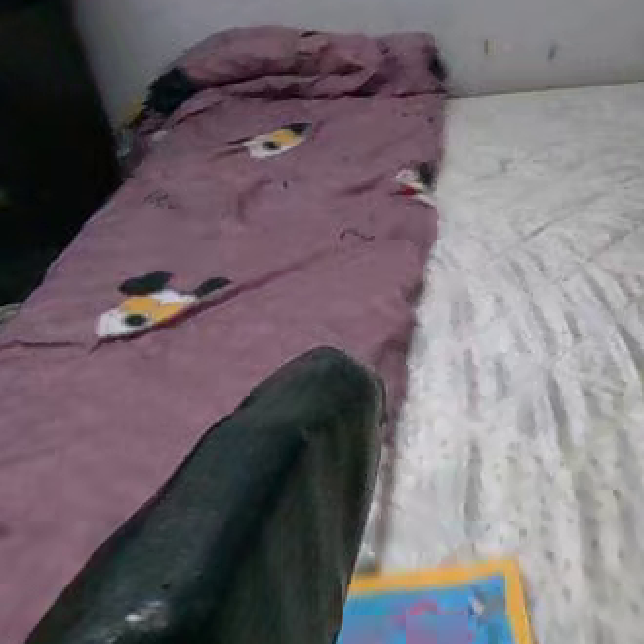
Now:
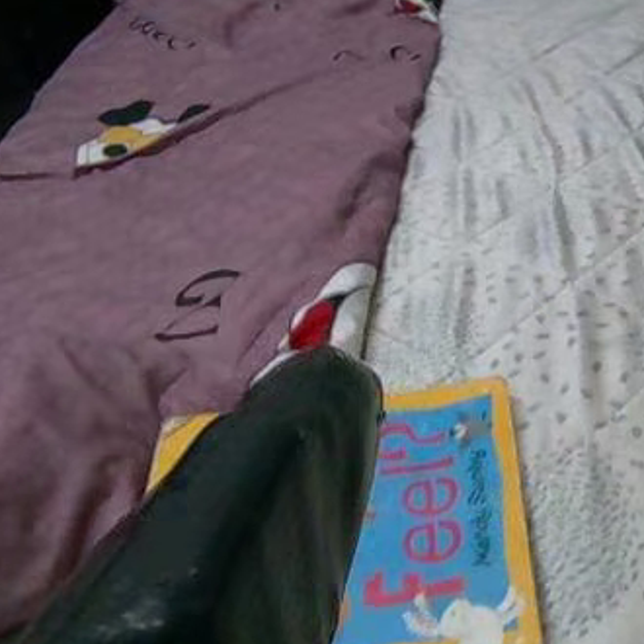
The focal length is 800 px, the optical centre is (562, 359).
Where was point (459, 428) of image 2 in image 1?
[477, 606]
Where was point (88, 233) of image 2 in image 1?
[115, 404]
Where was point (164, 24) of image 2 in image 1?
[179, 197]
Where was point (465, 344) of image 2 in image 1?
[475, 520]
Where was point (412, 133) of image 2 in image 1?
[414, 311]
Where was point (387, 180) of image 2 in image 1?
[395, 359]
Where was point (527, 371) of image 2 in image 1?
[533, 547]
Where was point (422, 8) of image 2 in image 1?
[419, 192]
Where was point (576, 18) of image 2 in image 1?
[559, 204]
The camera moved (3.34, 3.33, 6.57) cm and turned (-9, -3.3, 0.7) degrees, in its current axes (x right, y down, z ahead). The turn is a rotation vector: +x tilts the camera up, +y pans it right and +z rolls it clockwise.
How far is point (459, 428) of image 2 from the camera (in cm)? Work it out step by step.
Same point in image 1: (477, 606)
Lens distortion: small
Without the rotation = (477, 606) rotated by (9, 3.3, -0.7) degrees = (528, 474)
Parallax in x = 528 - 459 = 69 px
Pixels from centre = 528 - 562 = -34 px
Depth = (focal length × move right - pixels from centre × move ahead) / parallax = (800 × 3.34 - (-34) × 6.57) / 69 = (2672 - (-223.38)) / 69 = 2895.38 / 69 = 42.0 cm
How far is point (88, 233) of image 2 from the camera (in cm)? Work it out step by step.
Same point in image 1: (115, 404)
Lens distortion: small
Without the rotation = (115, 404) rotated by (9, 3.3, -0.7) degrees = (172, 284)
Parallax in x = 172 - 88 = 84 px
Pixels from centre = 172 - 562 = -390 px
Depth = (focal length × move right - pixels from centre × move ahead) / parallax = (800 × 3.34 - (-390) × 6.57) / 84 = (2672 - (-2562.3)) / 84 = 5234.3 / 84 = 62.3 cm
